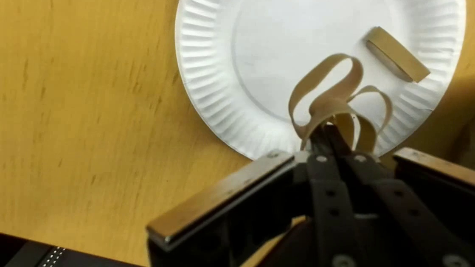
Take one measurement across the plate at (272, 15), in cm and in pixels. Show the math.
Real size ≈ 22.4 cm
Edge pixels: (177, 60), (457, 60)
Apparent size = 457 − 177 = 280 px
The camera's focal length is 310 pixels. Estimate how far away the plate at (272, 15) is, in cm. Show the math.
Distance = focal length × real size / apparent size = 310 × 22.4 / 280 = 24.8 cm
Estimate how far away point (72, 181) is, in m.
0.317
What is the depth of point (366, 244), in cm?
8.0
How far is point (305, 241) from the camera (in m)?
0.091
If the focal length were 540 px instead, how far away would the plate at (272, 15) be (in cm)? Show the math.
Distance = focal length × real size / apparent size = 540 × 22.4 / 280 = 43.2 cm
